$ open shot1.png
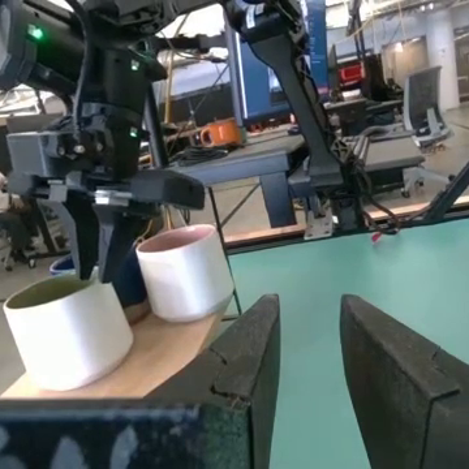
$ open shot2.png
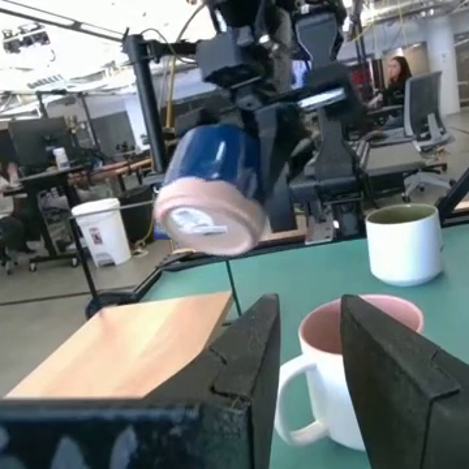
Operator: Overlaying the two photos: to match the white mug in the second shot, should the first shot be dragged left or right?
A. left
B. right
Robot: B
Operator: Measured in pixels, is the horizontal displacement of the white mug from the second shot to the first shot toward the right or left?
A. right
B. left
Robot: B
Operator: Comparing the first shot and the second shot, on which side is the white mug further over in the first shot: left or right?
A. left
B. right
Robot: A
